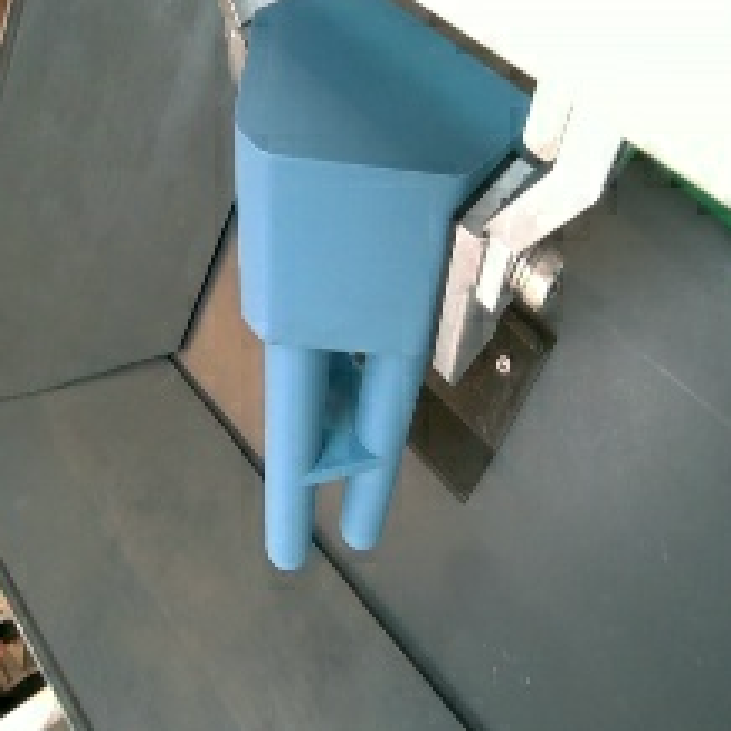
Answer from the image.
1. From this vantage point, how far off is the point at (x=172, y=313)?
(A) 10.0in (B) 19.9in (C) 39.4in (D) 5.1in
B
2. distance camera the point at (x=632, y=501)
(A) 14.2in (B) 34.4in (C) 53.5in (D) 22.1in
A
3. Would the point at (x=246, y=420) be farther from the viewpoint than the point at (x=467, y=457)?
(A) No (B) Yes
B
